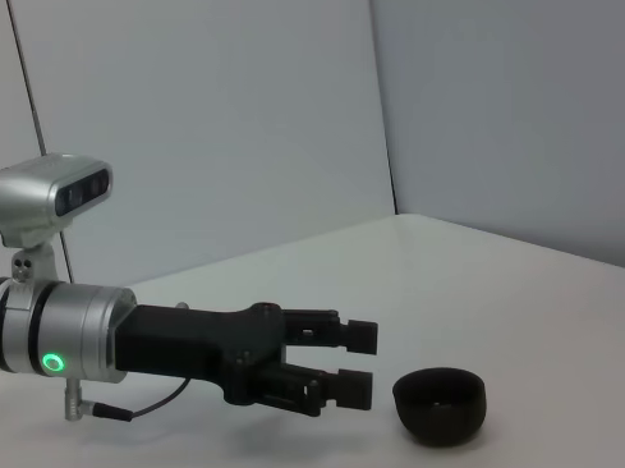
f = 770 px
please estimate depth for the teacup
[A] 42.8 cm
[B] 86.9 cm
[C] 176.4 cm
[D] 358.0 cm
A
How wide is the teacup where the fingers would close on it?
[A] 4.8 cm
[B] 2.7 cm
A
